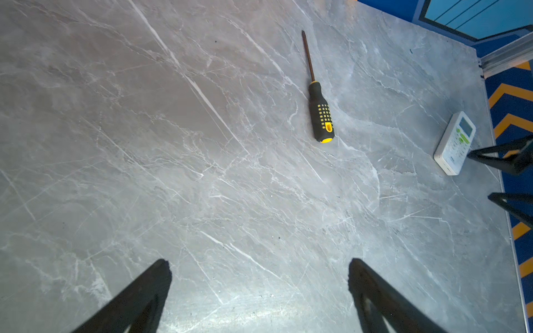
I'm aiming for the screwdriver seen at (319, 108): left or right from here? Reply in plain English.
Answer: The screwdriver seen at (319, 108) is positioned to the gripper's right.
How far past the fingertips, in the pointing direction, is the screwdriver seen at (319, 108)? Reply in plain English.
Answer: Depth-wise, along the approach, the screwdriver seen at (319, 108) lies in front of the fingers by 23.0 cm.
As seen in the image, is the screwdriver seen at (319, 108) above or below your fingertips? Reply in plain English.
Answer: In the image, the screwdriver seen at (319, 108) is above the fingertips.
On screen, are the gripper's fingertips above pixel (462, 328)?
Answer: Yes.
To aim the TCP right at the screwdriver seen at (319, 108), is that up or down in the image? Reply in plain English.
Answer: To aim directly at the screwdriver seen at (319, 108), the end effector must shift, in its own camera frame, up.
